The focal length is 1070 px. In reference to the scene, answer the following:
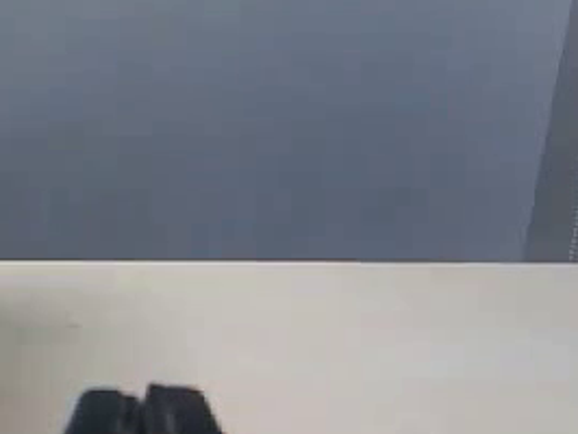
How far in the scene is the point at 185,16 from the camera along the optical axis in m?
0.807

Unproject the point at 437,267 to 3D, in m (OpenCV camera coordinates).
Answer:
(0.091, 0.031, 0.688)

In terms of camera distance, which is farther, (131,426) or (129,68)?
(129,68)

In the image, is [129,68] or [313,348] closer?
[313,348]

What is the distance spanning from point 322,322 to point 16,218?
0.344 m

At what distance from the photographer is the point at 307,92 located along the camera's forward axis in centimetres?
84.9

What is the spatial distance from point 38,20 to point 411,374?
40.6cm

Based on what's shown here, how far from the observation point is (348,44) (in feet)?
2.754

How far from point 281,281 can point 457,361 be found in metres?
0.118

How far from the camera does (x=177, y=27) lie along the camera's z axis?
2.654 feet

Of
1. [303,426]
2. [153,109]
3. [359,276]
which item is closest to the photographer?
[303,426]

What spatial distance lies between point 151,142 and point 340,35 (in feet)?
0.554

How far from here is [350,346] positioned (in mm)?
588

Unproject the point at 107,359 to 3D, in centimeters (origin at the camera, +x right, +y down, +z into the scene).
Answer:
(-9.4, 7.4, 55.4)

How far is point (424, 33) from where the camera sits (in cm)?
84.6

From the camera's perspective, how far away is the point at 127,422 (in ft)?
0.349

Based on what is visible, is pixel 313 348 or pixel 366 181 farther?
pixel 366 181

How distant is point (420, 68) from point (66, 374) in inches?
17.04

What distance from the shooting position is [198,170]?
860 mm

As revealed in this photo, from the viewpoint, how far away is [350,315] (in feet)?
2.029

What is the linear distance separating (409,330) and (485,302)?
0.064 m

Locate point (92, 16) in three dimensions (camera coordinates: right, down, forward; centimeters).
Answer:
(-14.8, -15.2, 79.5)

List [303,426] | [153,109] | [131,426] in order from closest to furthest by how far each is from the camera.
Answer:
[131,426]
[303,426]
[153,109]
